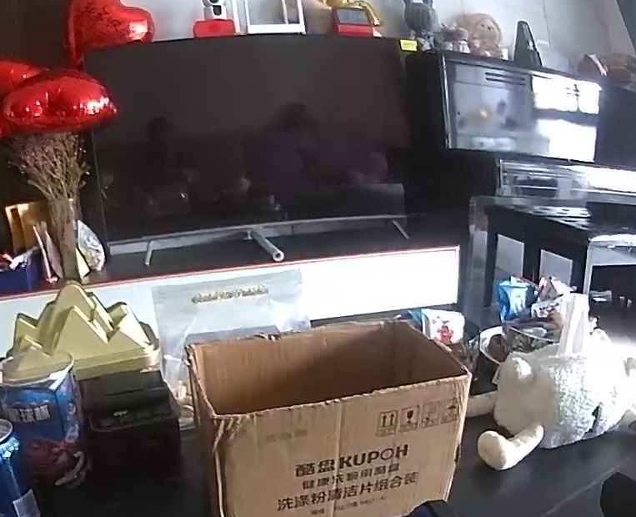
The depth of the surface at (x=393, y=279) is 1751 mm.
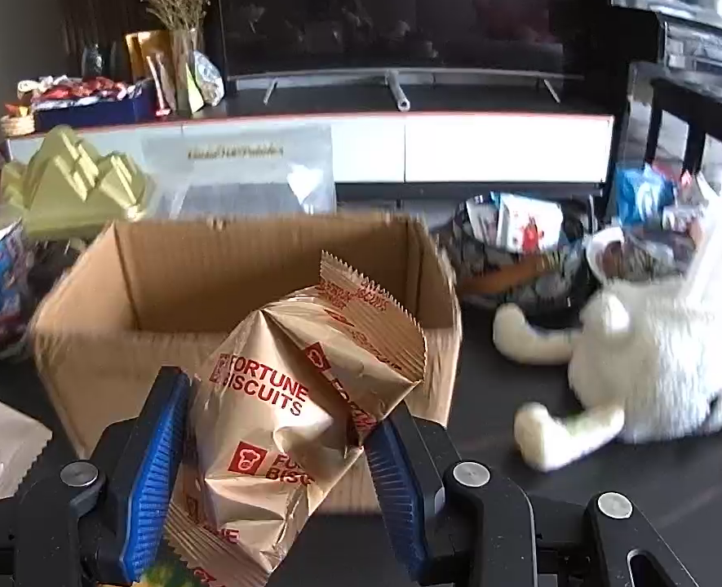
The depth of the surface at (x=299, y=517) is 100 mm.
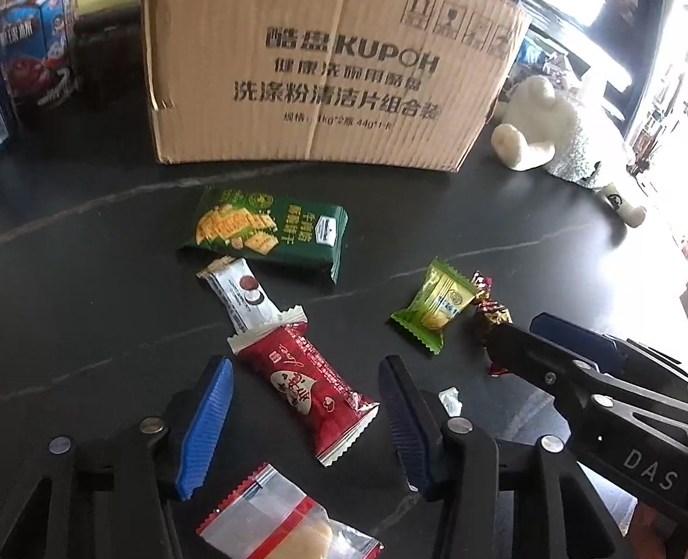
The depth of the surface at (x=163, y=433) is 67 mm.
